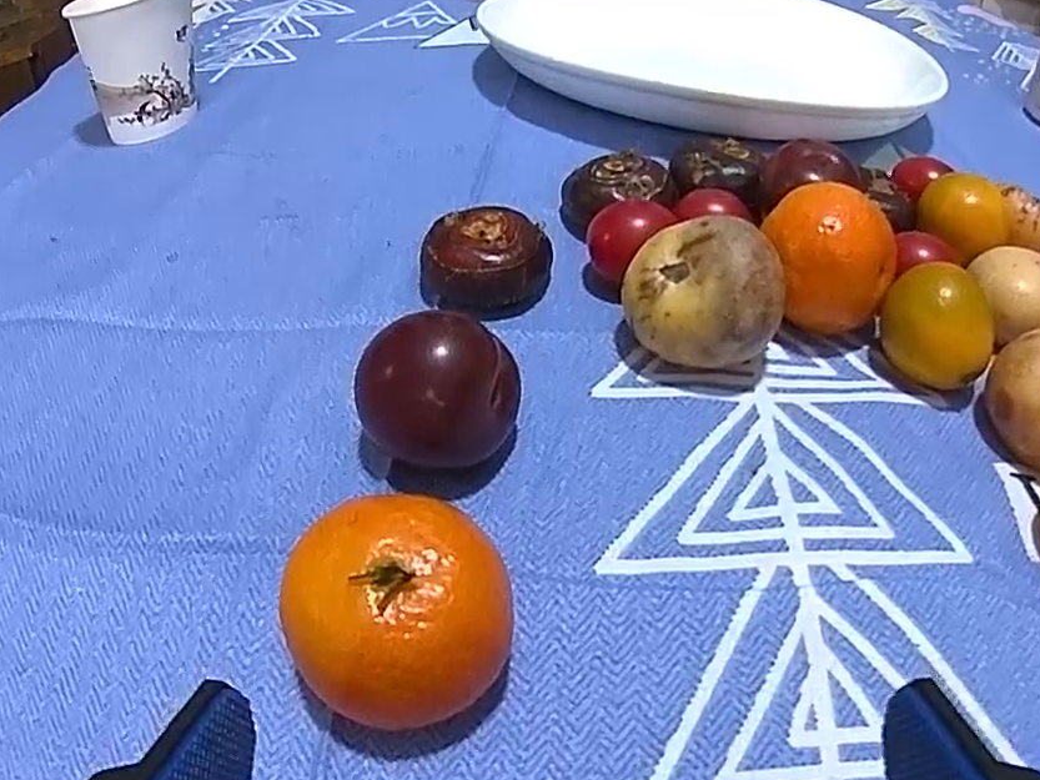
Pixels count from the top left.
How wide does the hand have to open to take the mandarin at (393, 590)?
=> 4.2 cm
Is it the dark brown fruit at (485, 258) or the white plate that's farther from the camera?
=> the white plate
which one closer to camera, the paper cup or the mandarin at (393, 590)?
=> the mandarin
